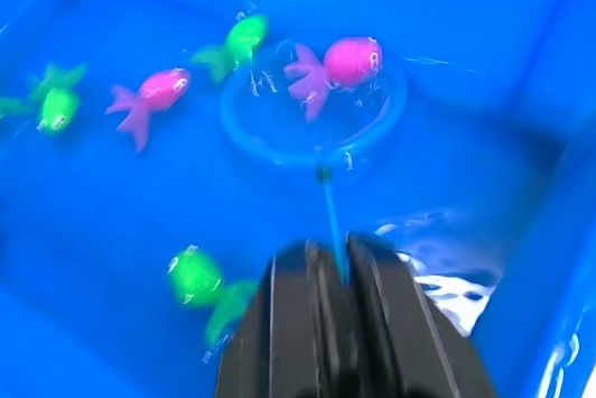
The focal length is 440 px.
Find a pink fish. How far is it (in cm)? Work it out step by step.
Position in the image: (341, 63)
Edge pixels: (290, 93), (365, 38)
Apparent size = sqrt((365 - 290)**2 + (93 - 38)**2) = 93 px
Physical size ~ 3.7 cm
Distance from the camera = focal length * physical size / apparent size = 440 * 3.7 / 93 = 17.5 cm
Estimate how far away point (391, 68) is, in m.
0.17
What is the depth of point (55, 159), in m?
0.21
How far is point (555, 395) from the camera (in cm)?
8.3
